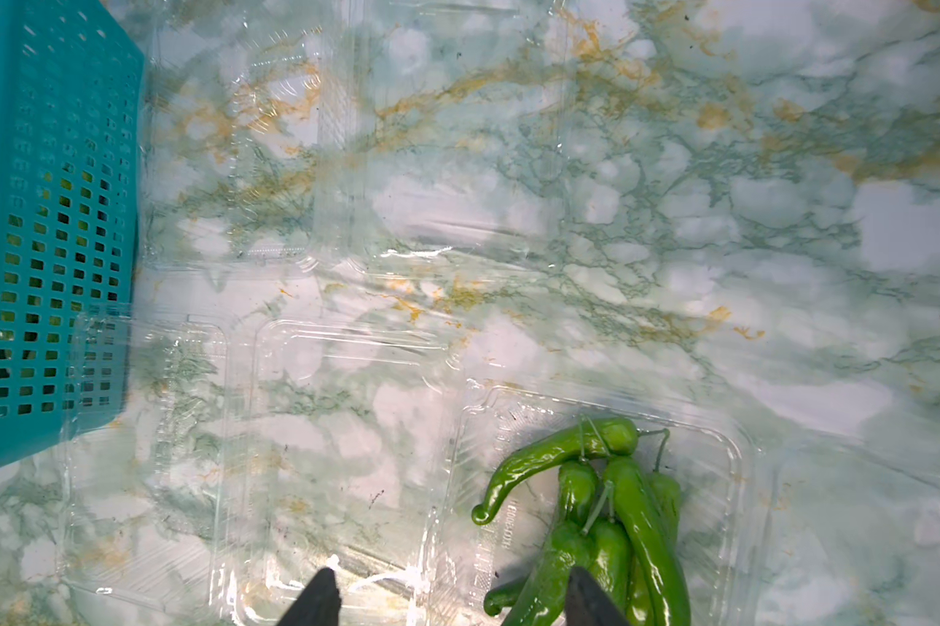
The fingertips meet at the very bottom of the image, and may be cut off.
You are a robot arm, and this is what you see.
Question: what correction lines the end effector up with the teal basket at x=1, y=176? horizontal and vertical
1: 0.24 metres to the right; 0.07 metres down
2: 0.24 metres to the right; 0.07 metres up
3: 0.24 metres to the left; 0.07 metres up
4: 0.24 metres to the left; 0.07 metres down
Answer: 3

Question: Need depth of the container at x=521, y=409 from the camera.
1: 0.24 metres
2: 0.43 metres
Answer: 1

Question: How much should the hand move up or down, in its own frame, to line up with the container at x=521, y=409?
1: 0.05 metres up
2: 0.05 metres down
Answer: 2

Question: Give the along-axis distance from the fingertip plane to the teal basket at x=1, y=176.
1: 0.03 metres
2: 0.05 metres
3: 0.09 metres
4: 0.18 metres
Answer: 4

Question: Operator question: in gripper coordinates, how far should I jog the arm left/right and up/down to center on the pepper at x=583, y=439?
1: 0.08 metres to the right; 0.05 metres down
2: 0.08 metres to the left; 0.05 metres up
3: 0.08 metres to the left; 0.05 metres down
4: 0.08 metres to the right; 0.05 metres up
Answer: 1

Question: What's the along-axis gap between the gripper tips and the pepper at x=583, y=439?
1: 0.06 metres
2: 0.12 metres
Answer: 2

